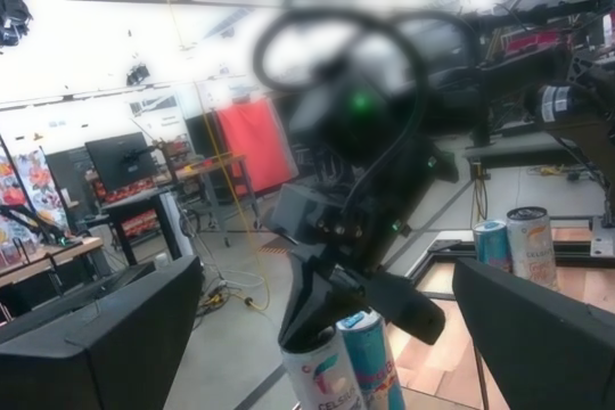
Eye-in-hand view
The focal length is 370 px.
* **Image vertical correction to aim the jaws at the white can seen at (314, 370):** down
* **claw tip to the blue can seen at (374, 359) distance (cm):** 28.7
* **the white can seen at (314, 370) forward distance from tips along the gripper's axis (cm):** 15.2
